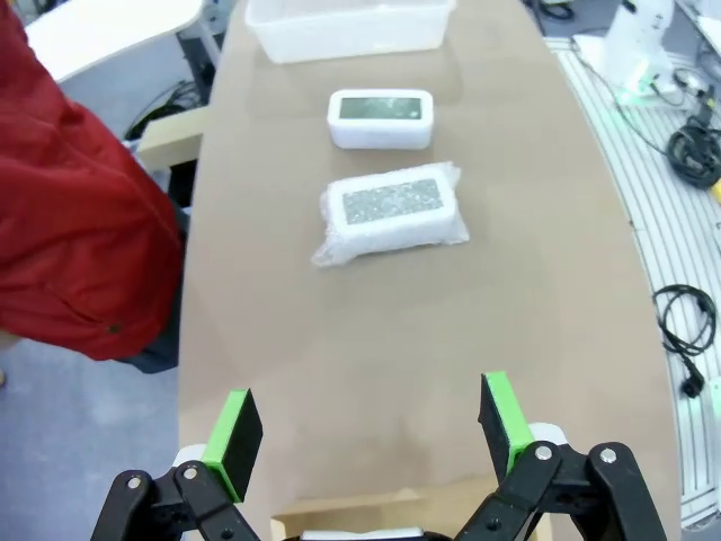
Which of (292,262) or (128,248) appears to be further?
(128,248)

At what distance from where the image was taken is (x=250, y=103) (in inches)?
23.41

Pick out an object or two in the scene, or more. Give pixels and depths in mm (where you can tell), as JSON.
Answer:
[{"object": "dark printed label", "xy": [391, 210], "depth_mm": 444}, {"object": "grey-green screen", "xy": [381, 108], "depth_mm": 509}, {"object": "clear plastic tub", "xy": [346, 27]}]

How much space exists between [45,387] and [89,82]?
197.4 cm

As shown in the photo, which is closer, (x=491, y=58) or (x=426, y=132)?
(x=426, y=132)

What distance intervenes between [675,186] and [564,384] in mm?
551

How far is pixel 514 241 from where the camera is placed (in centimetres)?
47.9

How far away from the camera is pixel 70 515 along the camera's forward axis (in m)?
1.209

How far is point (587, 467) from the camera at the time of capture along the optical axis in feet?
0.284

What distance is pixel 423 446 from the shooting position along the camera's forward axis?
404 mm

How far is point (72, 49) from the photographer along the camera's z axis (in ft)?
2.532

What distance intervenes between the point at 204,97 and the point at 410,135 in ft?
5.089

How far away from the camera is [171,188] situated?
1563 millimetres

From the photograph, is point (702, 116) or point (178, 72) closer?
point (702, 116)

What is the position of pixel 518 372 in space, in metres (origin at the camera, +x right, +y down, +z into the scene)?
(0.171, 0.105, 0.423)

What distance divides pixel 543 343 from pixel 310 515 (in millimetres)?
321

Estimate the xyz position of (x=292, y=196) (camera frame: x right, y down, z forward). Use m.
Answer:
(-0.095, -0.106, 0.525)

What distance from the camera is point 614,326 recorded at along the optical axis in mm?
430
